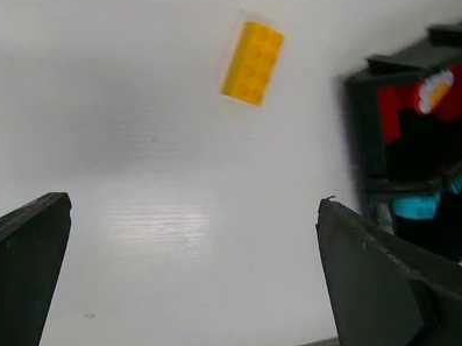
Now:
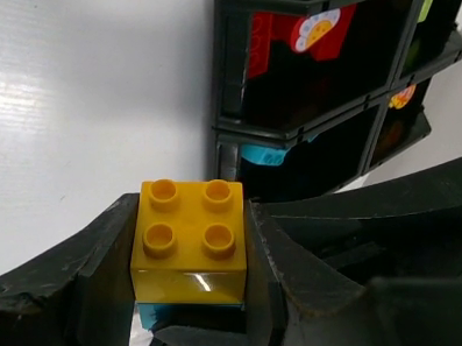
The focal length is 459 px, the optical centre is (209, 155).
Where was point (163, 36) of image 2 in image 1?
[309, 125]
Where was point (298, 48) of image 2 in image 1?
[423, 110]
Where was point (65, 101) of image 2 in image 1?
[246, 188]
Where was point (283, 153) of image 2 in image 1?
[433, 204]
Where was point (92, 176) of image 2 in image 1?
[272, 248]
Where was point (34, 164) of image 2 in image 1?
[229, 242]
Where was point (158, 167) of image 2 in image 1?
hidden
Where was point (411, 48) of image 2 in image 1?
out of view
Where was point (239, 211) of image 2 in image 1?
moved
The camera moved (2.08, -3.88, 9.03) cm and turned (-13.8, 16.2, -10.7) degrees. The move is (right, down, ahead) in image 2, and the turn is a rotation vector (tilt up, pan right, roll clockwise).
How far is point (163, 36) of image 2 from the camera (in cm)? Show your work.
Match in image 1: (309, 125)
Lens distortion: small
Corrected for the turn = (309, 125) rotated by (13.8, -16.2, 10.7) degrees = (194, 20)
Parallax in x = 194 - 163 = 31 px
Pixels from centre = 194 - 209 = -15 px
Depth = (focal length * move right - pixels from centre * move ahead) / parallax = (459 * 2.08 - (-15) * 9.03) / 31 = (954.72 - (-135.45)) / 31 = 1090.17 / 31 = 35.2 cm
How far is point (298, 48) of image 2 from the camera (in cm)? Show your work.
Match in image 1: (423, 110)
Lens distortion: small
Corrected for the turn = (423, 110) rotated by (13.8, -16.2, 10.7) degrees = (300, 31)
Parallax in y = 31 - 48 = -17 px
Pixels from centre = 31 - 155 = -124 px
Depth = (focal length * move down - pixels from centre * move ahead) / parallax = (459 * (-3.88) - (-124) * 9.03) / (-17) = (-1780.92 - (-1119.72)) / (-17) = -661.2 / (-17) = 38.9 cm
